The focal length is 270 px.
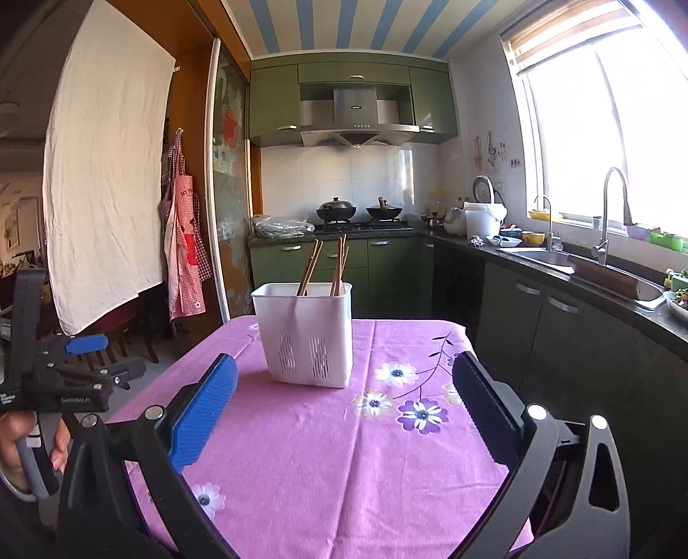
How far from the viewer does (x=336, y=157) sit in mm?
2238

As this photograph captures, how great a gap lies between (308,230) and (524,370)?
1.72 m

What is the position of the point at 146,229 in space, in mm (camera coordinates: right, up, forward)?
(-995, 276, 1060)

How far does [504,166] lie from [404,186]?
1041mm

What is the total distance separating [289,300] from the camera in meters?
0.36

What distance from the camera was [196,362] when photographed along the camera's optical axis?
0.47 meters

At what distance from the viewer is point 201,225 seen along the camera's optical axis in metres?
1.27

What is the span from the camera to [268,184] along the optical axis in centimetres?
225.5

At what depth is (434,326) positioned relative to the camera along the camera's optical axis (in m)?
0.58

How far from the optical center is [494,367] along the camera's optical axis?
1004mm

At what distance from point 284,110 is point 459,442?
2.25 meters

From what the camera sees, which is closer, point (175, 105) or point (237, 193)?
point (175, 105)

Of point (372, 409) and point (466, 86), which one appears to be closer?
point (372, 409)

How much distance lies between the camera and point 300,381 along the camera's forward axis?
1.331ft

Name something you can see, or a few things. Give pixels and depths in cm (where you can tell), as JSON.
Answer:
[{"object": "sink counter", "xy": [559, 262]}, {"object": "red apron", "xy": [183, 240], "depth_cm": 119.6}, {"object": "white cloth", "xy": [102, 188]}, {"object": "chopsticks", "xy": [338, 271]}]

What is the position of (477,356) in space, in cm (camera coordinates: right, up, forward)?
(67.9, -36.1, 116.9)

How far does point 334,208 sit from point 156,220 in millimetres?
1291

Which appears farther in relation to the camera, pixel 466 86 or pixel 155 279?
pixel 466 86
